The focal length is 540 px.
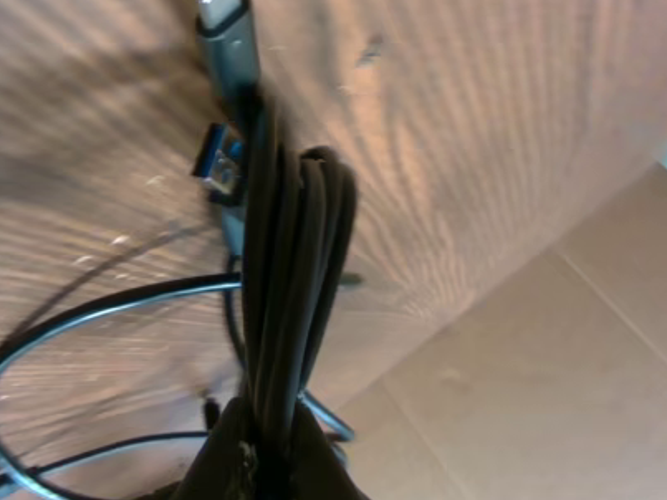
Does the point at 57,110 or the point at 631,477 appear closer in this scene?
the point at 57,110

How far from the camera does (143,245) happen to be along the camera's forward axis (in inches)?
5.92

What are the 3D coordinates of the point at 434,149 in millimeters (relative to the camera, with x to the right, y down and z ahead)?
(43, -43, 235)

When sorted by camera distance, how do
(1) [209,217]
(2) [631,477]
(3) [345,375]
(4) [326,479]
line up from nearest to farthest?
(4) [326,479] < (1) [209,217] < (3) [345,375] < (2) [631,477]

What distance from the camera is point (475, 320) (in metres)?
0.943

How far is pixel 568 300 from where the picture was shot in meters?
0.904

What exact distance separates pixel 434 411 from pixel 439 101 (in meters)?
0.824

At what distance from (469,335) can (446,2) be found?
84.4 cm

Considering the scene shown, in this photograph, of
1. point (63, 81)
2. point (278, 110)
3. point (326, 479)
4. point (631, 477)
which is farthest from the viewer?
point (631, 477)

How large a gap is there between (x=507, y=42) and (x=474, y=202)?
17.0cm

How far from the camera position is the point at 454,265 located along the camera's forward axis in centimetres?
50.2

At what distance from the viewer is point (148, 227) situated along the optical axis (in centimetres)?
14.5

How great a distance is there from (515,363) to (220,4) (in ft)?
2.971

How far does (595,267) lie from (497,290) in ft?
0.494

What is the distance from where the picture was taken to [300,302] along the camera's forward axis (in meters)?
0.087

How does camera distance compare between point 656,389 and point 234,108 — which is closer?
point 234,108

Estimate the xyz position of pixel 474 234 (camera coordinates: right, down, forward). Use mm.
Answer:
(110, -13, 440)

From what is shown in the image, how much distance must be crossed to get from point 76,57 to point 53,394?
0.149 metres

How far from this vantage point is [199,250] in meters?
0.174

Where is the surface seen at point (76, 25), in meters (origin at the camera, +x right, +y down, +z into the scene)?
(-0.043, -0.037, 0.085)

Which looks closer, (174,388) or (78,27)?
(78,27)

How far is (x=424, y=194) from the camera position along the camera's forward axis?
10.99 inches

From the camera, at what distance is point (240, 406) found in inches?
3.41
